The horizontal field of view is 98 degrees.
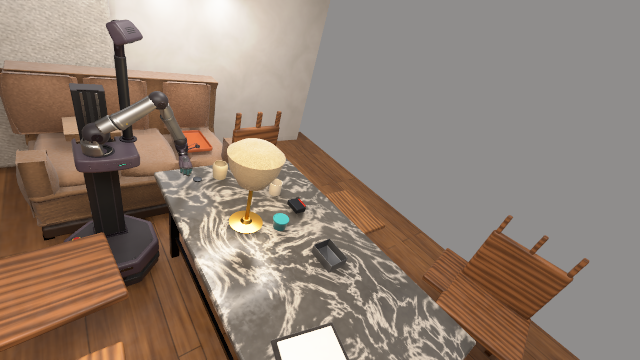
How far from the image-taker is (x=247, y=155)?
4.415ft

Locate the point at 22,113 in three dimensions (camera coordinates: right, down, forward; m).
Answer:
(-2.266, -0.507, 2.134)

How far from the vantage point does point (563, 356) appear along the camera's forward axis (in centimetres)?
242.5

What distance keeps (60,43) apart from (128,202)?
1.41 metres

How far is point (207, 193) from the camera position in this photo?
184.3 centimetres

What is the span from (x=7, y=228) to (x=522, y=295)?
12.315ft

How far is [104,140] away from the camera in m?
1.46

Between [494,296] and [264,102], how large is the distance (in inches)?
133.09

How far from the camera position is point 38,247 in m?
2.01

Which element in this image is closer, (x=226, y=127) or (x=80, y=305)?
(x=80, y=305)

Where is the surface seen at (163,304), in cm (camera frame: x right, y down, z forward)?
(-106.6, 84.8, 190.9)

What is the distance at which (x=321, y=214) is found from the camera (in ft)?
6.48

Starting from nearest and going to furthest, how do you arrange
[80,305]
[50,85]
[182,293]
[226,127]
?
[80,305] → [182,293] → [50,85] → [226,127]

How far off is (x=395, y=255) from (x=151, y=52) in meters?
3.22

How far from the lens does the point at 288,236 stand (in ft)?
5.61

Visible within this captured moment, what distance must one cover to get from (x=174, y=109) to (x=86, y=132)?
58.29 inches

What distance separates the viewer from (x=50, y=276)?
4.557 ft

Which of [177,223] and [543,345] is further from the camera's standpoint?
[543,345]

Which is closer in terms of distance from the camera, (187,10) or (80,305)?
(80,305)

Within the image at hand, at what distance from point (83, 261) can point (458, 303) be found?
7.567ft

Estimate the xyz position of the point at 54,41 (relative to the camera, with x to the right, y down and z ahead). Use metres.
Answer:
(-2.131, -1.111, 2.248)

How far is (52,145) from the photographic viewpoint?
2214 millimetres

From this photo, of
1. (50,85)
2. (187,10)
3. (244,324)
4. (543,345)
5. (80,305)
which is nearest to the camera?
(244,324)
